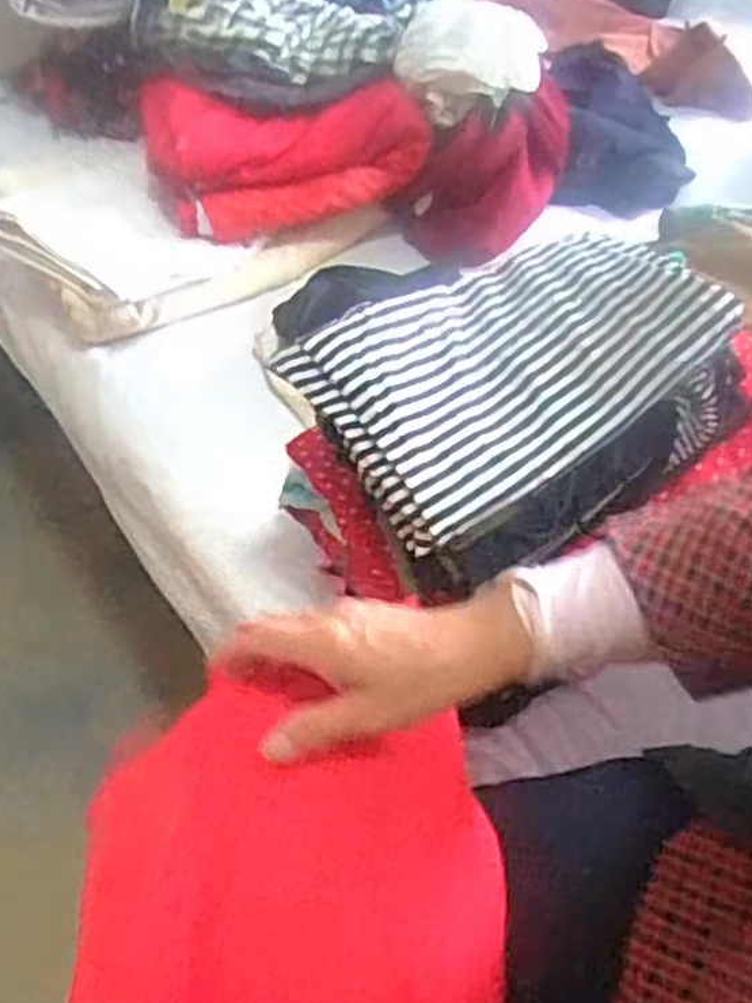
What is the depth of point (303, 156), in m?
0.895
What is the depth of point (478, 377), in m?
0.507
